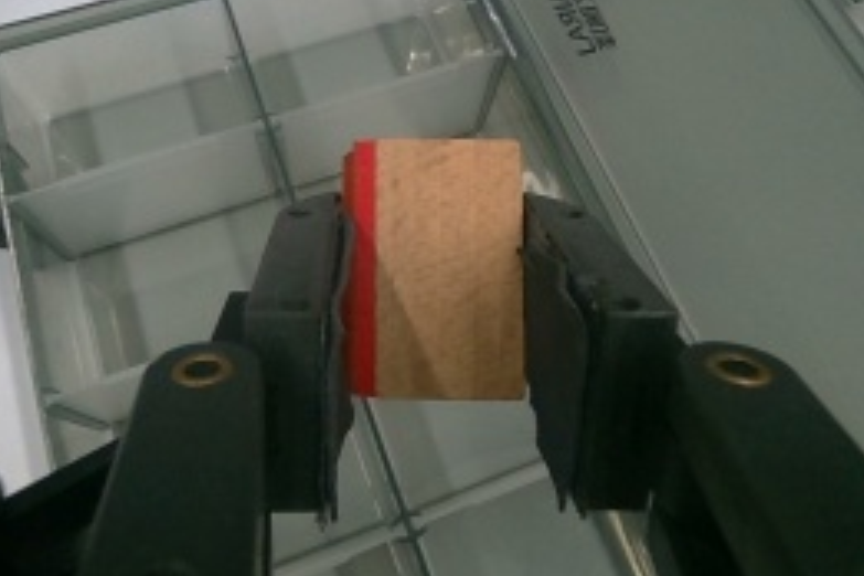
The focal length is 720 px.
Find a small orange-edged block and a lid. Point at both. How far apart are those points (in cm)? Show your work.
Small orange-edged block: at (432, 190), depth ≈ 8.4 cm
Lid: at (806, 190), depth ≈ 21.2 cm
Offset across the image ≈ 12.3 cm
Depth offset = 21.2 − 8.4 = 12.8 cm
Straight-line distance = √(offset across the image² + depth offset²) = √(12.3² + 12.8²) = 17.8 cm
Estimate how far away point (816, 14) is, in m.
0.24
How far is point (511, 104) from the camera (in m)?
0.21
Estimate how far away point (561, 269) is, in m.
0.07
